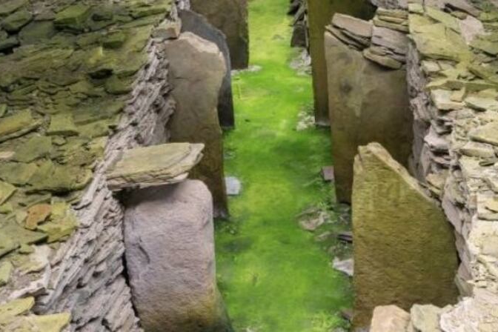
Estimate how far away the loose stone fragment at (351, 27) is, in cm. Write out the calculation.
Edge pixels: (331, 19), (372, 31)
True size ≈ 39.2 cm
Apparent size = √((372 - 331)² + (31 - 19)²) = 43 px
Focal length ≈ 720 px
Depth = focal length × true size / apparent size = 720 × 39.2 / 43 = 656.4 cm
